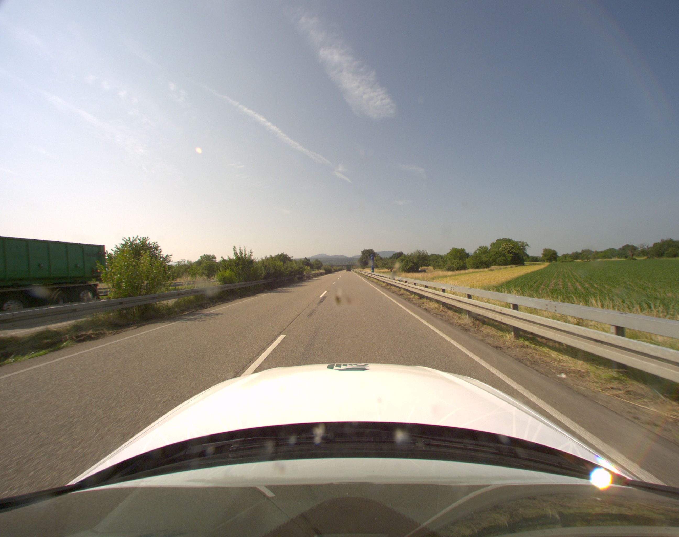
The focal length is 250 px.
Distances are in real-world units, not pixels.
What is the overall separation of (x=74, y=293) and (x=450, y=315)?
17.5m

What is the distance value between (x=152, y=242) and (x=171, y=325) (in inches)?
2467

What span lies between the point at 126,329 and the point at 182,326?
1951mm

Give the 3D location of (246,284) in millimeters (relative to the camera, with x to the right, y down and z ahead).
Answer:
(-6769, 1175, 17674)

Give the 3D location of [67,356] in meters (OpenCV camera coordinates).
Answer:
(-5.05, 1.61, 4.64)

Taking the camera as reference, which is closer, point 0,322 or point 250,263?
point 0,322

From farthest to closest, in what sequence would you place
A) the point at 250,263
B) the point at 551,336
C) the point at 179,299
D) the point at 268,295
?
1. the point at 250,263
2. the point at 268,295
3. the point at 179,299
4. the point at 551,336

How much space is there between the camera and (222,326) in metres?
6.95

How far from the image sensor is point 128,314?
325 inches

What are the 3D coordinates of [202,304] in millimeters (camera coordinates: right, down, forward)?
(-6831, 1765, 12214)

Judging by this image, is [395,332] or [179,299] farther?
[179,299]

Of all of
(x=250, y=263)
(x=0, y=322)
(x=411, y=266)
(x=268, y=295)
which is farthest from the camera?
(x=411, y=266)

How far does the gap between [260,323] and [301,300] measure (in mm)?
5384

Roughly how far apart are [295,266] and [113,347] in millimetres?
31231

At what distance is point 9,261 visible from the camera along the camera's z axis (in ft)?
33.6

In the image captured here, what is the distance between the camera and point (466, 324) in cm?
707

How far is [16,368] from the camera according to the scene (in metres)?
4.08

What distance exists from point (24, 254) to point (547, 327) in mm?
18097

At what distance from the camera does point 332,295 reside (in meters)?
14.3

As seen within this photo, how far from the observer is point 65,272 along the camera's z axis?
1220cm

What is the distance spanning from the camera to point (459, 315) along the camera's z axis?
7928 millimetres

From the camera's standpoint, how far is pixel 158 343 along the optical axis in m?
5.36
